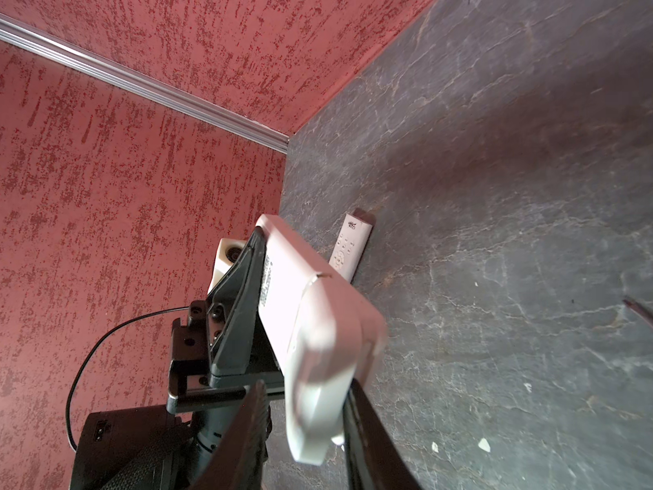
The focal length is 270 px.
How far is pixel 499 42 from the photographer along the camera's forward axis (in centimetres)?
29.0

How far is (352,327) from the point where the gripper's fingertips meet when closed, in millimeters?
30

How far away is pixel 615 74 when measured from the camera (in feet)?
0.704

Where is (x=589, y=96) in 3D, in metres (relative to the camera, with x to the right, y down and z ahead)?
(0.196, -0.105, 0.224)

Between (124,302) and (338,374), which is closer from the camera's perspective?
(338,374)

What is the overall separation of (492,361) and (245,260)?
219 millimetres

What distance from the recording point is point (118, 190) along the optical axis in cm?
56.1

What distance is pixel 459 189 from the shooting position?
0.299 metres

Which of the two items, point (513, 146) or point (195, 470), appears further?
point (513, 146)

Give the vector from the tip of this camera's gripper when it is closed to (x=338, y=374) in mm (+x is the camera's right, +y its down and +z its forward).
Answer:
(14, -10, -6)

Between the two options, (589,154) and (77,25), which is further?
(77,25)

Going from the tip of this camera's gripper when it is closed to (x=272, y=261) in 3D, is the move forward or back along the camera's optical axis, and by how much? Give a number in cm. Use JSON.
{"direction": "forward", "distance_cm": 5.9}

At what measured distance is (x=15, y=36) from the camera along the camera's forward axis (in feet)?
1.529

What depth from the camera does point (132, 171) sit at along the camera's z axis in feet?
1.900

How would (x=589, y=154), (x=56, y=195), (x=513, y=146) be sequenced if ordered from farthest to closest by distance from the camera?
(x=56, y=195), (x=513, y=146), (x=589, y=154)

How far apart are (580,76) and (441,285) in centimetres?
19.1

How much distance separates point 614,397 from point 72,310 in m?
0.750

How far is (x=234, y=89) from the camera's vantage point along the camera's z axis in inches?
24.02

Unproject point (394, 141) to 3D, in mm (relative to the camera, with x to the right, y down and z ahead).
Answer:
(92, -137, 394)

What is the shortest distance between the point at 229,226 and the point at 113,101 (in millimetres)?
365

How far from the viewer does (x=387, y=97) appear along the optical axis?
42.1 cm

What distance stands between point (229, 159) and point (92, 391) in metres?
0.567

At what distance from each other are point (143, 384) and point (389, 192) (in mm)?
619

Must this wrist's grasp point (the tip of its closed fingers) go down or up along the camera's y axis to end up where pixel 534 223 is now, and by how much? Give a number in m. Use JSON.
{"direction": "up", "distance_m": 0.064}

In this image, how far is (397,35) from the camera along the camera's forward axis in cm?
45.3

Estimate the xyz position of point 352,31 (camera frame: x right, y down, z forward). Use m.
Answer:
(0.041, -0.334, 0.458)

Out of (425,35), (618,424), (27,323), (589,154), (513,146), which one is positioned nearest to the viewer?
(618,424)
